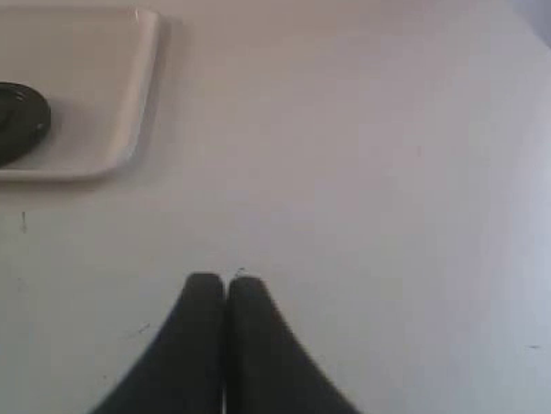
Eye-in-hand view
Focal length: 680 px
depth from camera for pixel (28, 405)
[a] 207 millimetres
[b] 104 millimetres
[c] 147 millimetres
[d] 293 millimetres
[d]
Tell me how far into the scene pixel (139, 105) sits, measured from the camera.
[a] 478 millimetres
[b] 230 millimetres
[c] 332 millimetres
[a]
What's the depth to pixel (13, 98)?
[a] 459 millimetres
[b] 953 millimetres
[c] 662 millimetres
[a]
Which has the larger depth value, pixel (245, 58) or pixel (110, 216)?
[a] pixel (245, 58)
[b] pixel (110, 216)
[a]
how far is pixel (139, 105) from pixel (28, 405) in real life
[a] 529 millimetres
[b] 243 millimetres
[b]
